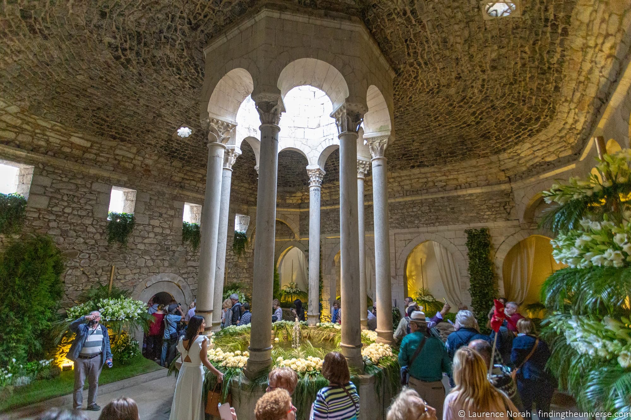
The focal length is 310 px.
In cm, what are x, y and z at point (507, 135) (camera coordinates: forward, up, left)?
(801, 196, -500)

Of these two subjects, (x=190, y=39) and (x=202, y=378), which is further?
(x=190, y=39)

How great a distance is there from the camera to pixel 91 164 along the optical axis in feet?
25.7

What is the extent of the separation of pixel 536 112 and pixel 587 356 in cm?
623

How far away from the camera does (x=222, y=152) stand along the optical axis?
18.5ft

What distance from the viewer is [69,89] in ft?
20.4

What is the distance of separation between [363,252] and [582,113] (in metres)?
5.02

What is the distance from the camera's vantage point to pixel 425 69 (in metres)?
5.80

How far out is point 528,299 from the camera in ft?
34.8

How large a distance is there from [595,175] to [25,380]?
27.7 ft

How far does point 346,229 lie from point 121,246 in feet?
22.4

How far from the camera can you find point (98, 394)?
519 cm

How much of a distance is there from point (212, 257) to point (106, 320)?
3359 mm

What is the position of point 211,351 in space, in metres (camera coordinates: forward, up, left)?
(4.34, -2.00, 1.47)

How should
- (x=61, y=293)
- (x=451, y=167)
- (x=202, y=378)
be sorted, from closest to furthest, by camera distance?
1. (x=202, y=378)
2. (x=61, y=293)
3. (x=451, y=167)

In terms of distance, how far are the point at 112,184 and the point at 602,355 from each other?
981 centimetres

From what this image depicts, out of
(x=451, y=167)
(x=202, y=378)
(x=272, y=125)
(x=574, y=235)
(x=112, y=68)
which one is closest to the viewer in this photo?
(x=574, y=235)

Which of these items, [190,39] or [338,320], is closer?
[190,39]

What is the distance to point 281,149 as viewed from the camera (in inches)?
313

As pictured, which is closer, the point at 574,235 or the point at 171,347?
the point at 574,235

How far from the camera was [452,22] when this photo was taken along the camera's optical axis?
4.73m

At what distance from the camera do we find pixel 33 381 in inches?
220

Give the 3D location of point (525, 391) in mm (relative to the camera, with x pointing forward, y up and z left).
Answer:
(3600, -2136, -2460)
